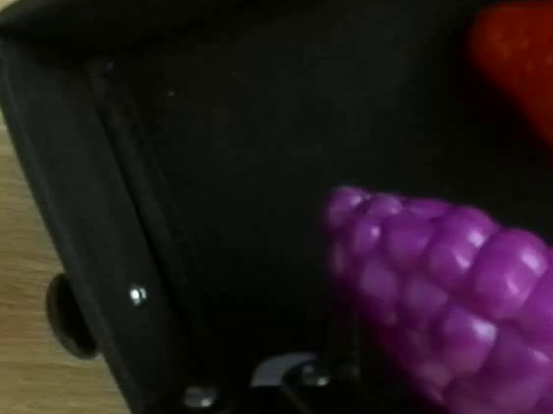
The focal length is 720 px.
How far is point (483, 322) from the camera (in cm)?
14.2
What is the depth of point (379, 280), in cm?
15.2
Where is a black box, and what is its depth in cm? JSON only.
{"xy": [232, 75], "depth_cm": 20.9}
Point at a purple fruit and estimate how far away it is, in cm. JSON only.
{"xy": [494, 311], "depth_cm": 14.1}
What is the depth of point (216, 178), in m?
0.215
